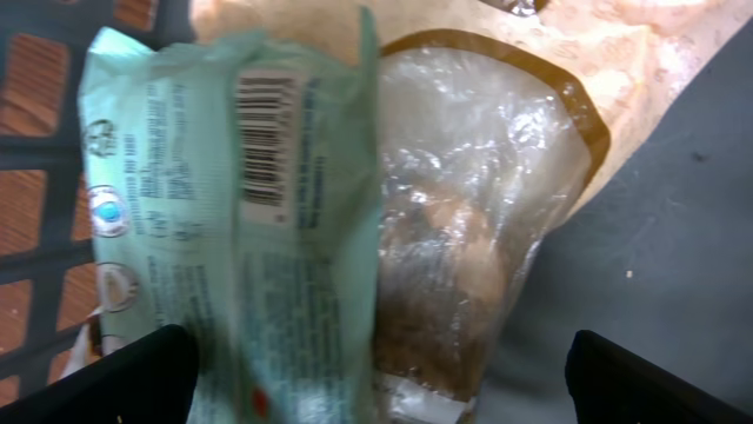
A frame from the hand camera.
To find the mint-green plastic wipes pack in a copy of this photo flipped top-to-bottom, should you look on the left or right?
Left.
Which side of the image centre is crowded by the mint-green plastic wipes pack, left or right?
Left.
